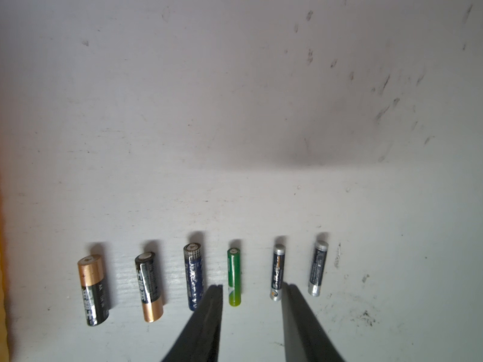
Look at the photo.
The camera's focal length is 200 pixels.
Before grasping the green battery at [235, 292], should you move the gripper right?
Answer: no
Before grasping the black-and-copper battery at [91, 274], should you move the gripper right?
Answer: no
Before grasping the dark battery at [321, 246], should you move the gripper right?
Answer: yes
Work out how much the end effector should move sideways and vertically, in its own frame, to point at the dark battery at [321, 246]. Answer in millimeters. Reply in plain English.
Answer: Aligning the claw with the dark battery at [321, 246] in the end effector's frame takes 56 millimeters right and 28 millimeters down.
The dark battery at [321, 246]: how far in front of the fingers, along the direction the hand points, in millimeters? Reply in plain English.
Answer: To be level with the dark battery at [321, 246], the gripper must still advance 60 millimeters.
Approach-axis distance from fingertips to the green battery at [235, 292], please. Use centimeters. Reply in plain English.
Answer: Ignoring sideways offset, the green battery at [235, 292] is ahead of the fingertips along the approach axis by 4.4 centimeters.
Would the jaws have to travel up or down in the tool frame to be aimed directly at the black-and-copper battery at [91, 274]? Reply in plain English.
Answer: To aim directly at the black-and-copper battery at [91, 274], the end effector must shift, in its own frame, down.
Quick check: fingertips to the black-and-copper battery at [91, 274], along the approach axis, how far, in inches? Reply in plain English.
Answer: The forward offset of the black-and-copper battery at [91, 274] from the gripper's fingertips along the approach axis is 1.5 inches.
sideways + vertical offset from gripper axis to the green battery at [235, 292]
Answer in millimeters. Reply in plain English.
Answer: The sideways and vertical offset from the gripper's axis to the green battery at [235, 292] is 12 millimeters left and 58 millimeters down.
